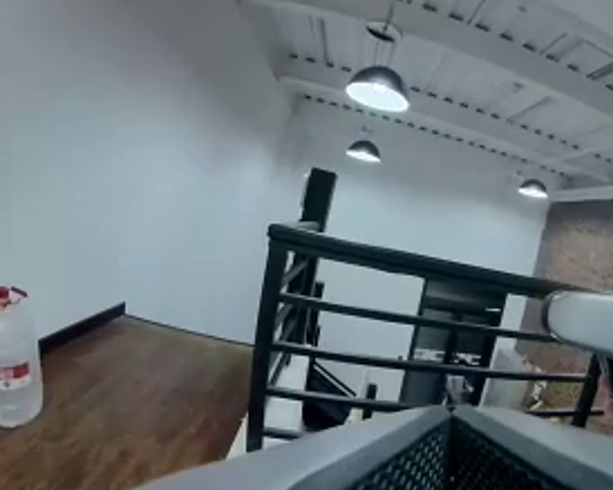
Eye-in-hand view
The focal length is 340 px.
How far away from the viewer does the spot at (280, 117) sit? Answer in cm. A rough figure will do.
Close to 545 cm.
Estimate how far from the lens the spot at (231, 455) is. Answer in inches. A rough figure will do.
Maybe 49 in.
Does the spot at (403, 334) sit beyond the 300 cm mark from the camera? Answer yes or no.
Yes
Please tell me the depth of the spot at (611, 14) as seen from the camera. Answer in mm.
Estimated at 1226 mm.
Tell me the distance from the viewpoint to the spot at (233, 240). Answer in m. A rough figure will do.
I'd estimate 4.81 m.
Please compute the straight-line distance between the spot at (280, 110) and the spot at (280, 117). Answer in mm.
About 156 mm.
